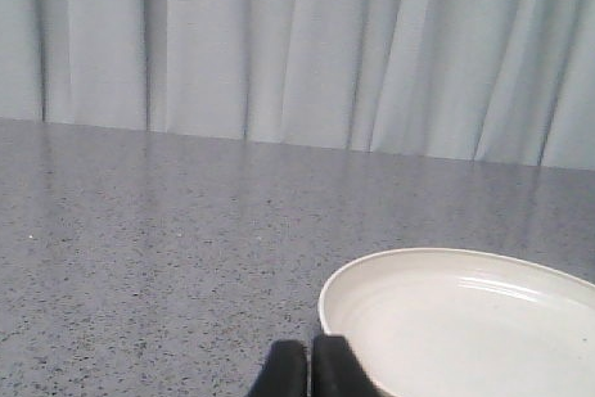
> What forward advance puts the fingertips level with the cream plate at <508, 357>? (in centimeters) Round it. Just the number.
20
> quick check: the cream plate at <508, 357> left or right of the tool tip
right
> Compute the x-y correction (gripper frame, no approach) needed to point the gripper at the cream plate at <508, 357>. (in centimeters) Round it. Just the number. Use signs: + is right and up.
(11, -13)
